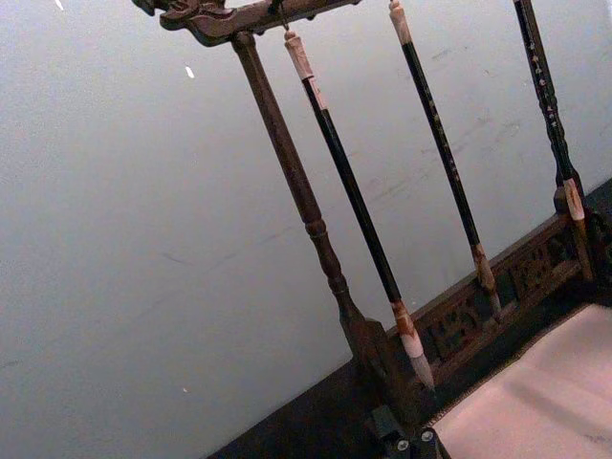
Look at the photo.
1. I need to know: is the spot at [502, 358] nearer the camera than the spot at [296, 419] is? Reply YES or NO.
YES
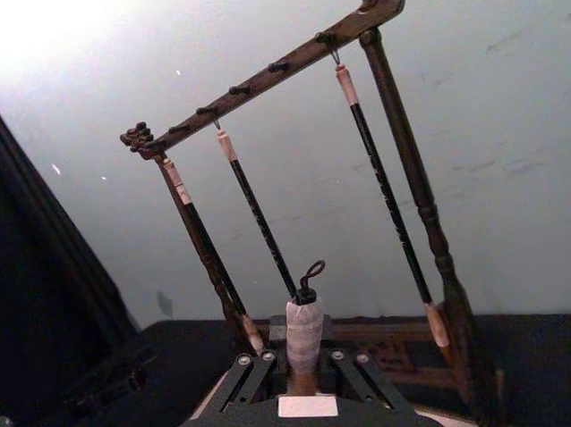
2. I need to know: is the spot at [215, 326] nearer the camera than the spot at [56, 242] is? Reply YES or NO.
YES
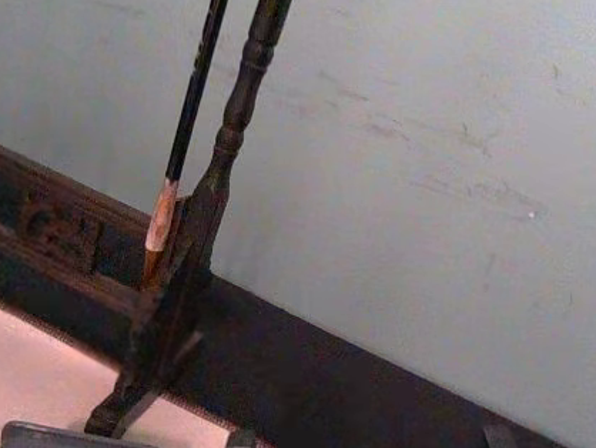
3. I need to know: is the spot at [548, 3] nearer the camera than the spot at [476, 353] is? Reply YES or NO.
YES
